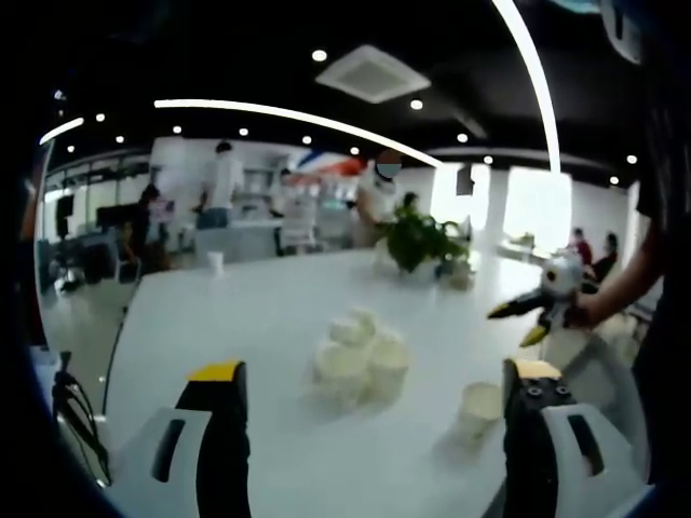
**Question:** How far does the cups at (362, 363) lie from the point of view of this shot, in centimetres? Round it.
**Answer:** 30

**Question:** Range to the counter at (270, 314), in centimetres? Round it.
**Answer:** 56

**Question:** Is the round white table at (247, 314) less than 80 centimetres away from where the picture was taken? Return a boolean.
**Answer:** true

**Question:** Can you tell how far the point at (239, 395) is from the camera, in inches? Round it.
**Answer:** 3

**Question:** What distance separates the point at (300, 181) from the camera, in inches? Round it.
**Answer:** 207

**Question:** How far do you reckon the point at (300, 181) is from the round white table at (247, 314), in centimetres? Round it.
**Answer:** 537

